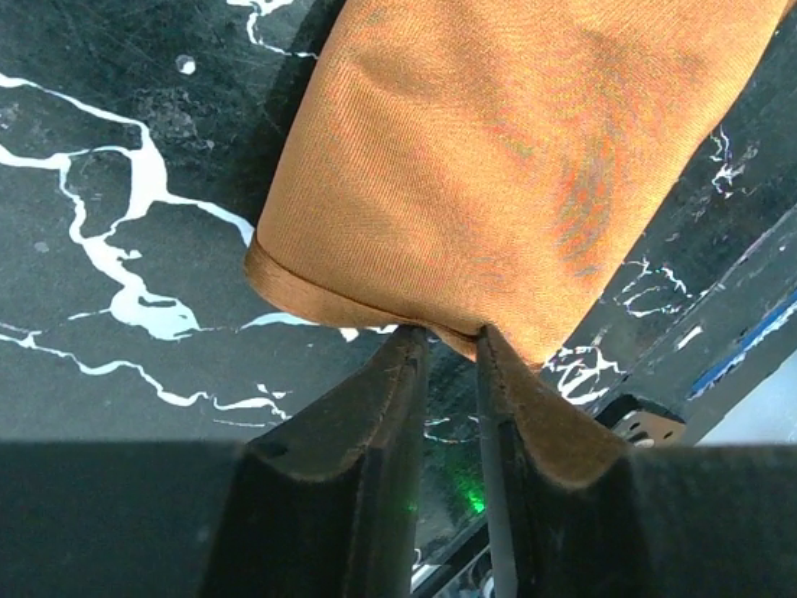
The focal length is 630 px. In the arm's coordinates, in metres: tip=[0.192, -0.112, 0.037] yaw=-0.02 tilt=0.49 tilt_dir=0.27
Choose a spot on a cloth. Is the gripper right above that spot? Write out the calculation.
Cloth: at (553, 31)
Where the gripper would land: (449, 331)
Error right in the image ≈ 0.024 m
Error up in the image ≈ 0.067 m
Image right, in the arm's axes = (cos(yaw), sin(yaw)) = (cos(-0.02), sin(-0.02)) = (1.000, -0.020)
Image up, in the arm's axes = (-sin(yaw), cos(yaw)) = (0.020, 1.000)
Move = error right × image right + error up × image up = 0.024 × (1.000, -0.020) + 0.067 × (0.020, 1.000) = (0.025, 0.067) m
New position = tip + move = (0.192, -0.112) + (0.025, 0.067) = (0.217, -0.045) m
Distance to move = √(0.025² + 0.067²) = 0.072 m
Lined up (within 0.02 m)? 0.072 ≥ 0.02, so no
